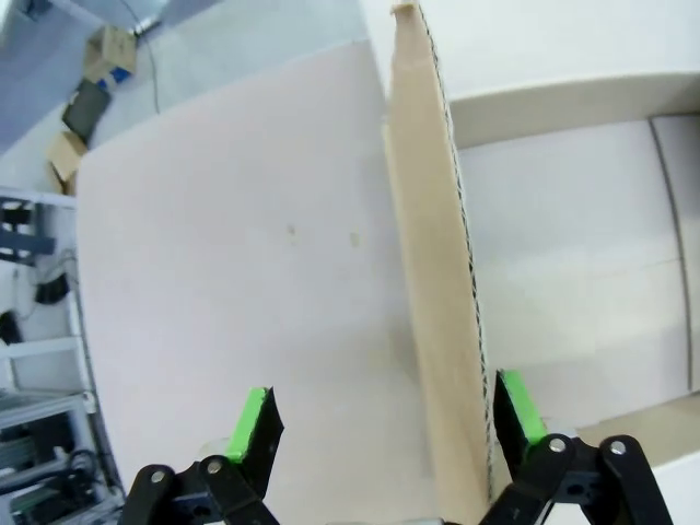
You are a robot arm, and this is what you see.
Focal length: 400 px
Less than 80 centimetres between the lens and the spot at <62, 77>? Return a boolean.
False
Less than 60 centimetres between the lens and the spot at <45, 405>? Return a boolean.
False
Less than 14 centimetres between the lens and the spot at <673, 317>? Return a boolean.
False
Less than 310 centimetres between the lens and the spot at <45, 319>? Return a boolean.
True
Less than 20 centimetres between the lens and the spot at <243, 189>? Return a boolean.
False
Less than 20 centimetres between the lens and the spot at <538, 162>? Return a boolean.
False
